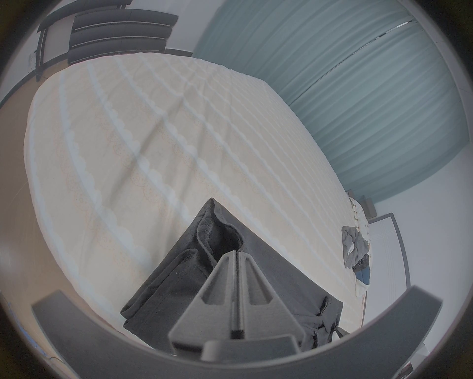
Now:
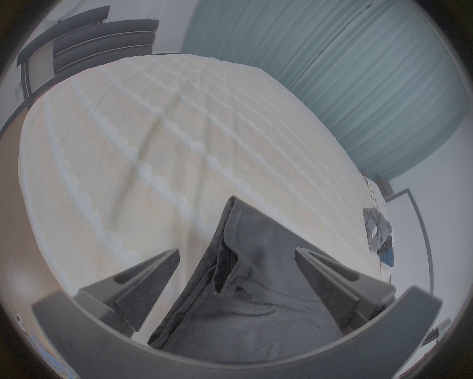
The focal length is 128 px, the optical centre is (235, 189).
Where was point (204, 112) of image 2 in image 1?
[202, 119]
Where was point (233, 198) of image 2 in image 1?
[212, 199]
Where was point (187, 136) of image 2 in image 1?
[183, 139]
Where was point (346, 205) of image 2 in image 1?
[324, 221]
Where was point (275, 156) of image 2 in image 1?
[258, 167]
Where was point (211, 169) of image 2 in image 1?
[199, 171]
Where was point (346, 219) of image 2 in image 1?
[322, 233]
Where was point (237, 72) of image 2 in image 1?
[241, 83]
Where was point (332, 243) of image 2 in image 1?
[303, 252]
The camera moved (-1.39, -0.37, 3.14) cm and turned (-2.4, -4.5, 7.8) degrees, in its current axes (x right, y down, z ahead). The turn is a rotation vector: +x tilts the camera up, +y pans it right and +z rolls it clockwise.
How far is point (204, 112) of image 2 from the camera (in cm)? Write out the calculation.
In image 1: (202, 119)
Lens distortion: too large to triangulate
Depth by eye: about 21.7 cm
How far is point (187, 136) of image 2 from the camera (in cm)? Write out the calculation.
In image 1: (183, 139)
Lens distortion: too large to triangulate
Depth by eye: about 17.6 cm
